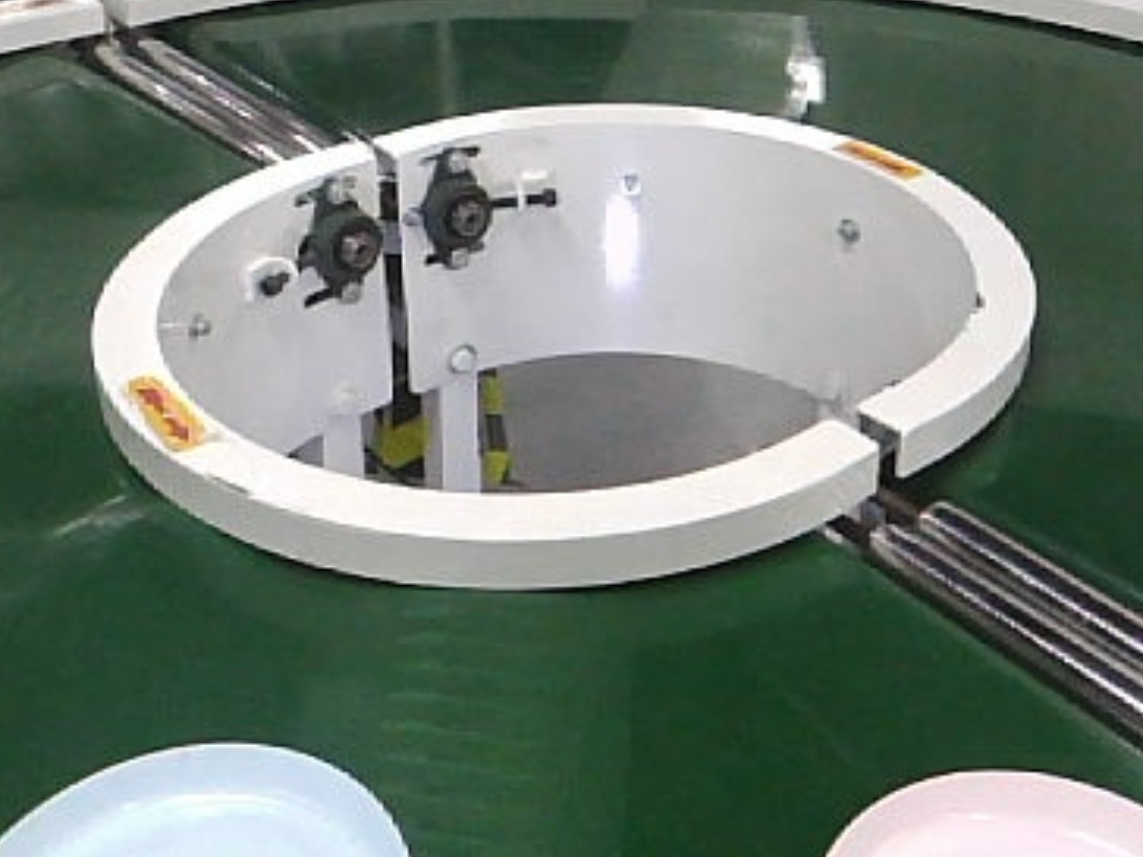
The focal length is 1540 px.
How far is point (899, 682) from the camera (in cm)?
75.7
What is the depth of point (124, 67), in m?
1.630
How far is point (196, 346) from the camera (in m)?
1.105
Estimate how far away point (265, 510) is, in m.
0.828
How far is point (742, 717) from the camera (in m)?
0.735
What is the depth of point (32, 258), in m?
1.179
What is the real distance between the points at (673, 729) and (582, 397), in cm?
167.9
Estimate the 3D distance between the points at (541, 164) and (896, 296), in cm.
32.4
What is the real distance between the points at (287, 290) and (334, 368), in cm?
10.1
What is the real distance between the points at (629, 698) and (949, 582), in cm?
19.5
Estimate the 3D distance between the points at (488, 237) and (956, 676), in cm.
67.3
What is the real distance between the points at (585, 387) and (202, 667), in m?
1.652
